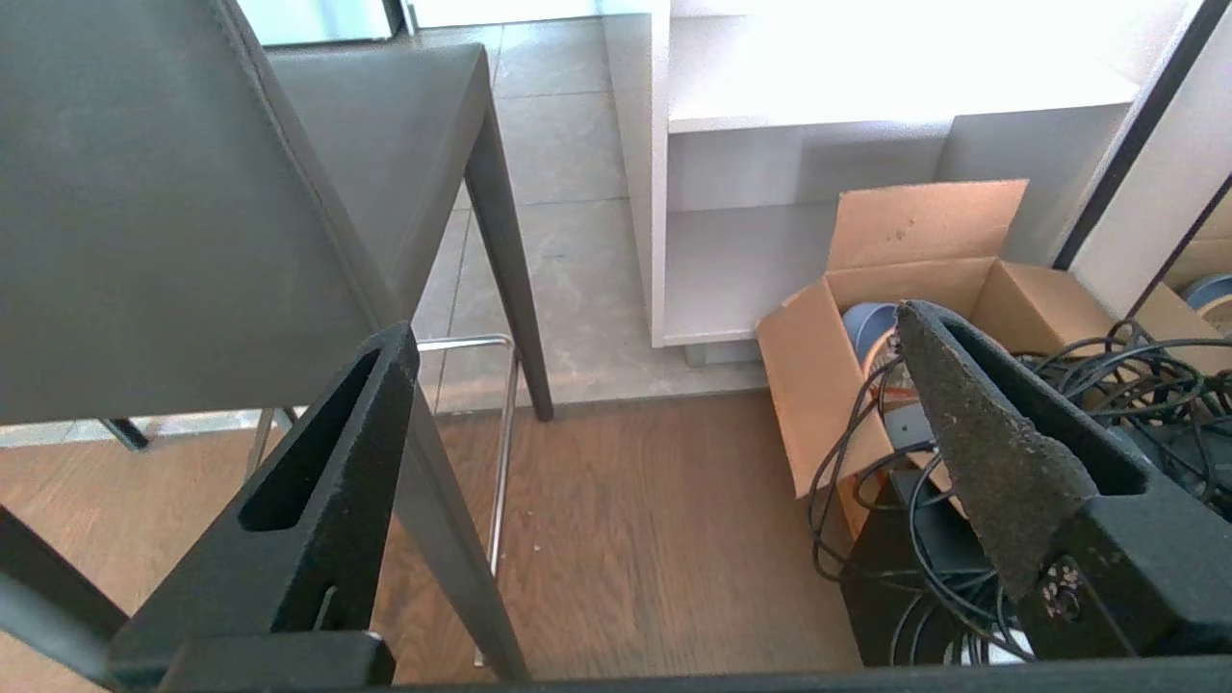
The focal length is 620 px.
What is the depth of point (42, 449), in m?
0.955
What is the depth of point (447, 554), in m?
0.444
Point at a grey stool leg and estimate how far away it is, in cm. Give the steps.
Pixel: (429, 503)
Endpoints: (421, 550), (475, 530)
Apparent size = sqrt((475 - 421)^2 + (550 - 530)^2) = 58 px
Physical size: about 3.9 cm
Distance = focal length * physical size / apparent size = 620 * 3.9 / 58 = 41.7 cm
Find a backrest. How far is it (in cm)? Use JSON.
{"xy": [194, 295], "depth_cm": 26.7}
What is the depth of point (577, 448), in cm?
94.4
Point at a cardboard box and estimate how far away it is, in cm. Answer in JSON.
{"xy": [917, 242], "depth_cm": 80.7}
